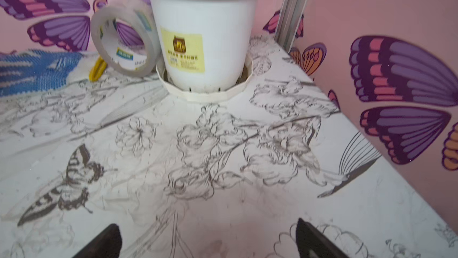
* **the blue glove at x=30, y=70 along-axis distance ahead of gripper:** 27.0 centimeters
* **the blue glove at x=30, y=70 lateral offset from the jaws:** Left 32.2 centimeters
